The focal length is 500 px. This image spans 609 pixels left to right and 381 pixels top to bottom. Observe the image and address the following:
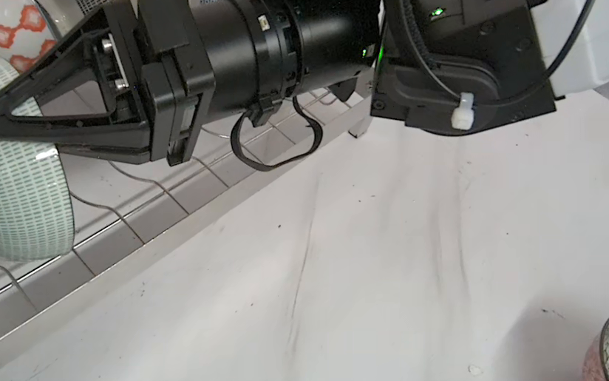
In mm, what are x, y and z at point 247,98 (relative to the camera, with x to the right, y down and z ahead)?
(-31, -44, 252)

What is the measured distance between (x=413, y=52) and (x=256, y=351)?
0.661ft

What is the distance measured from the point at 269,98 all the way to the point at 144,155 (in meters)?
0.07

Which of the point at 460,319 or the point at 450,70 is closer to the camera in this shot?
the point at 450,70

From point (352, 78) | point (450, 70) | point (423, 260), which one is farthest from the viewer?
point (423, 260)

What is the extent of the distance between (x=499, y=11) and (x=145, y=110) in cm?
16.3

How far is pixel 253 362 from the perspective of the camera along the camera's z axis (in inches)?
13.02

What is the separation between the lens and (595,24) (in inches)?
9.26

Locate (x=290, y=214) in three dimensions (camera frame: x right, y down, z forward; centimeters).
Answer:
(-1.6, 1.8, 41.6)

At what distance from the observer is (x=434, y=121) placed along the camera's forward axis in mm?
261

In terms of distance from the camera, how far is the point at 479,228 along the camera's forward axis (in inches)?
18.77

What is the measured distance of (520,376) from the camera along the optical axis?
0.40 meters

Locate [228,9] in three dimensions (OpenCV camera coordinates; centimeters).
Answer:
(-3.9, -8.4, 24.2)

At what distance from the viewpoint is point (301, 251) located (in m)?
0.40

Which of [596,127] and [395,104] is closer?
[395,104]

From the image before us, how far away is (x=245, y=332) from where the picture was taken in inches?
13.41

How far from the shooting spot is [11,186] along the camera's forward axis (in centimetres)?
21.6

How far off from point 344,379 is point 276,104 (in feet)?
0.61

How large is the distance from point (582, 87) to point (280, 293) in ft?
0.71

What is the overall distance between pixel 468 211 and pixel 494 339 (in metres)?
0.12

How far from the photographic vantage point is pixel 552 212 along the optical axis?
0.52 meters

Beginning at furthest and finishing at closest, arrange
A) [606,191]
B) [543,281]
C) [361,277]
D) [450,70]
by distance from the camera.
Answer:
1. [606,191]
2. [543,281]
3. [361,277]
4. [450,70]

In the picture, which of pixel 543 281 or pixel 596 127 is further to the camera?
pixel 596 127
